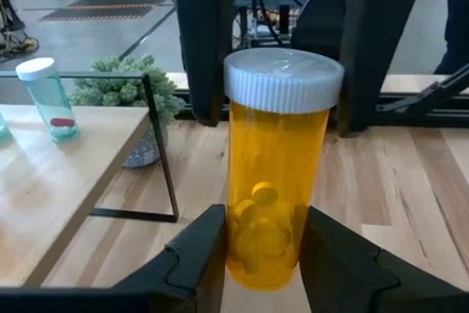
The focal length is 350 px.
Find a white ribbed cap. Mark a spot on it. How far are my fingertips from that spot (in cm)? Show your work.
Where the fingertips would meet: pixel (267, 222), depth ≈ 11.0 cm
White ribbed cap: pixel (281, 80), depth ≈ 7.0 cm
Forward = object depth − fingertip depth = 7.0 − 11.0 = -4.0 cm
Right of the fingertips ≈ -0.1 cm
Down from the fingertips ≈ -3.6 cm
Distance = √(forward² + right² + down²) = √((-4.0)² + (-0.1)² + (-3.6)²) = 5.4 cm
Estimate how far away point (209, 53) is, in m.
0.081
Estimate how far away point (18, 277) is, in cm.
17.6
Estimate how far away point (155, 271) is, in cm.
6.4
